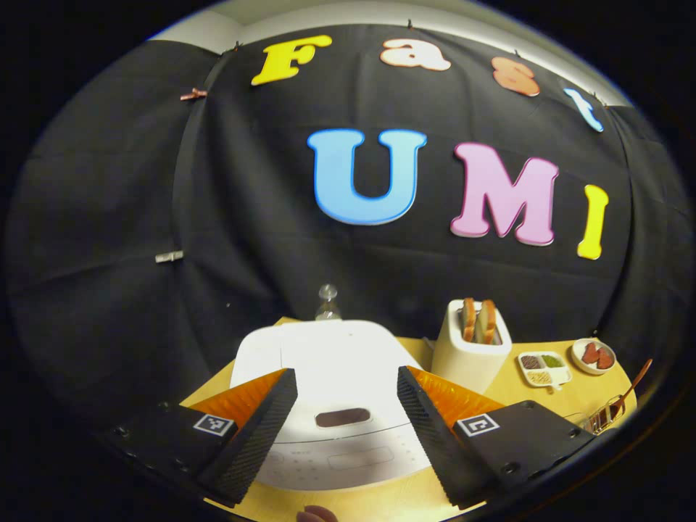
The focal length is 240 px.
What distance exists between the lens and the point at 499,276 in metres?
0.560

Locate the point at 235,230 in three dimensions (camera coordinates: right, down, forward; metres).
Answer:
(-0.356, -0.114, 0.672)

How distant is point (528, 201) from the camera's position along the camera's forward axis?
0.483m

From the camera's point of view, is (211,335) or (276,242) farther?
(211,335)

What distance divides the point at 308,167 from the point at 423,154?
316 mm

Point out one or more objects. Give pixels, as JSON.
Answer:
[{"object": "rice cooker", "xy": [332, 370]}]

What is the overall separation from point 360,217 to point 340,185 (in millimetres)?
113

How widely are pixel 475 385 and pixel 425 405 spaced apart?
0.364 meters

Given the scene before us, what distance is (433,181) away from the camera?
54.8cm

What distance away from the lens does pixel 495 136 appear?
46.6 cm

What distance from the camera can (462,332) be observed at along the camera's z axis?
1.219ft

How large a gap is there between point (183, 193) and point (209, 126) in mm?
293

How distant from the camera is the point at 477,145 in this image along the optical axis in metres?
0.489

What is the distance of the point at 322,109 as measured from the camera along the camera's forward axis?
534 mm

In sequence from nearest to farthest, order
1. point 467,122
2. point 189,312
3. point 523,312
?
1. point 467,122
2. point 523,312
3. point 189,312

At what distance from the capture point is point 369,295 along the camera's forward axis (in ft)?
2.165

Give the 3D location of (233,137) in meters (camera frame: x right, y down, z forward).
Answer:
(-0.368, -0.462, 0.587)

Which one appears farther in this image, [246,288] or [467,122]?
[246,288]
